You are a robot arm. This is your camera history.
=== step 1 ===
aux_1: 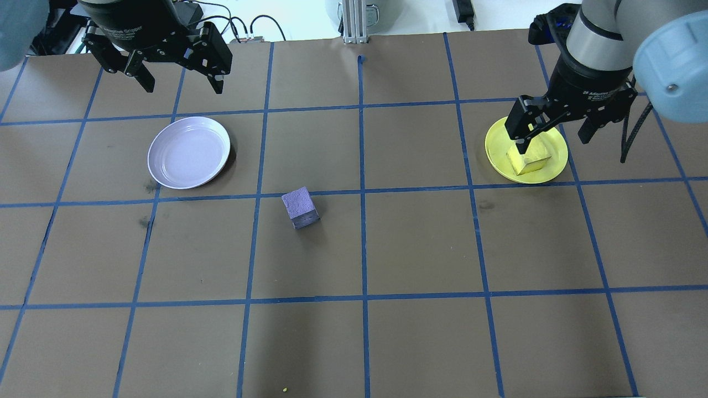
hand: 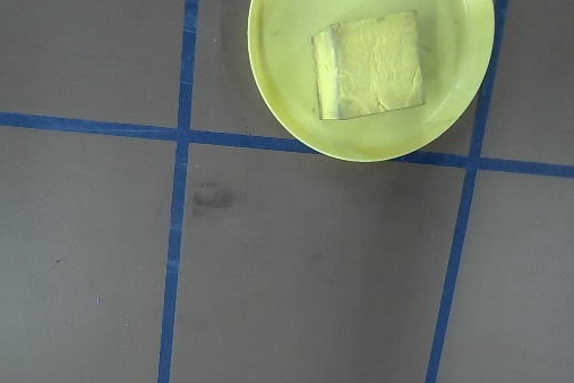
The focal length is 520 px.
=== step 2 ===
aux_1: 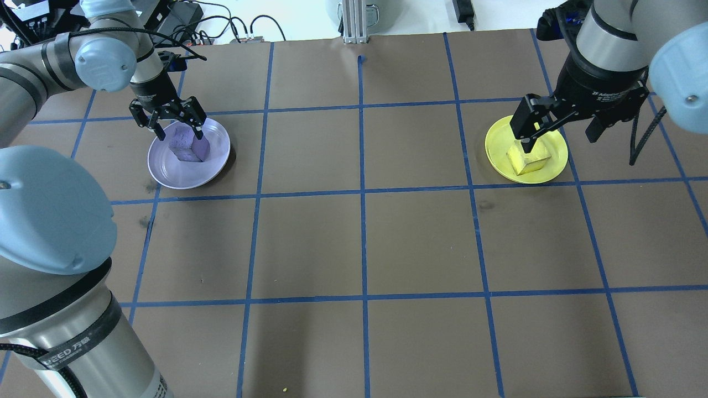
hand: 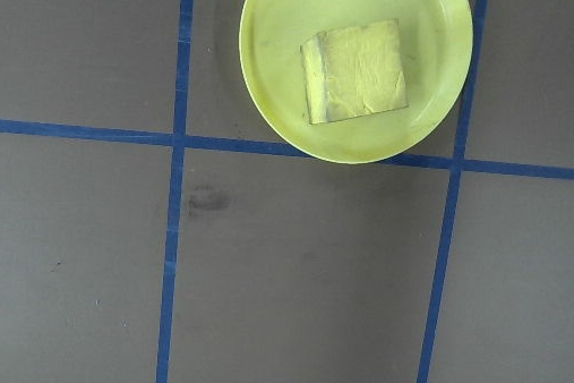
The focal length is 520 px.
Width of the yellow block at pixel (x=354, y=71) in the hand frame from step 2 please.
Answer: The real-world width of the yellow block at pixel (x=354, y=71) in the hand frame from step 2 is close to 0.072 m.
